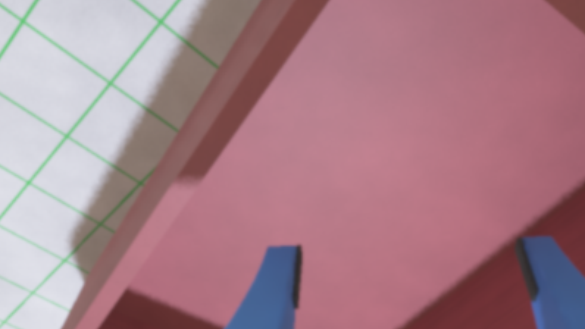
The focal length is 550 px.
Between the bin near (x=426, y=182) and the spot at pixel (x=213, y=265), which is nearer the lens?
the bin near (x=426, y=182)
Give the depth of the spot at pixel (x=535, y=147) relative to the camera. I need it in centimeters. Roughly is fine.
20 centimeters
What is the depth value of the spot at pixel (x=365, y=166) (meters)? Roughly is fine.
0.21 meters
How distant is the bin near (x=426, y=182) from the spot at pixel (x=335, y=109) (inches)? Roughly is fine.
2 inches
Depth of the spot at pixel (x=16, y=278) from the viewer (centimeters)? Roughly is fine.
28 centimeters
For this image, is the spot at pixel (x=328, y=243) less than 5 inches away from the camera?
no
